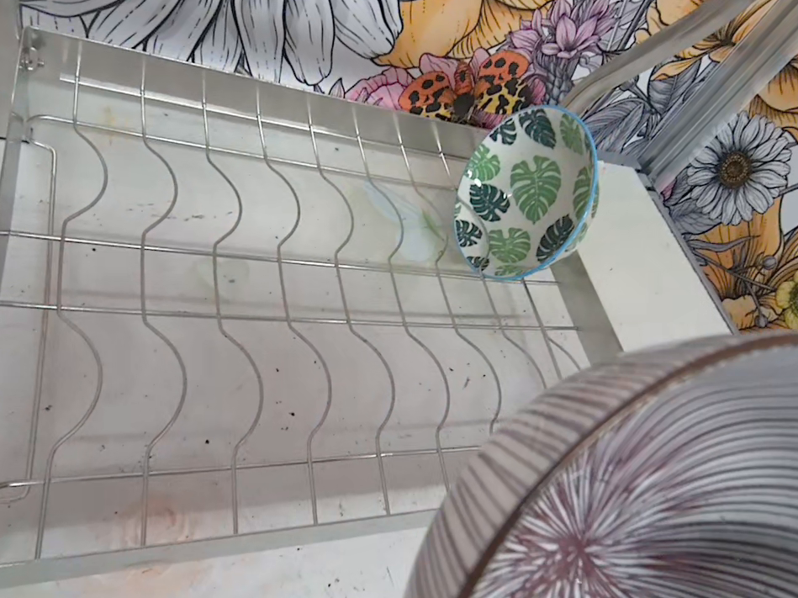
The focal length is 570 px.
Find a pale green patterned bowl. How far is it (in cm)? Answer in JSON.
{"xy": [528, 186], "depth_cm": 45.6}
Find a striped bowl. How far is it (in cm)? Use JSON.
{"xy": [730, 494], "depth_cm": 12.4}
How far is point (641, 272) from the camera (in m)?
0.592
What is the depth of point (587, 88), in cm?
42.7
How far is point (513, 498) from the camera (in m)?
0.073
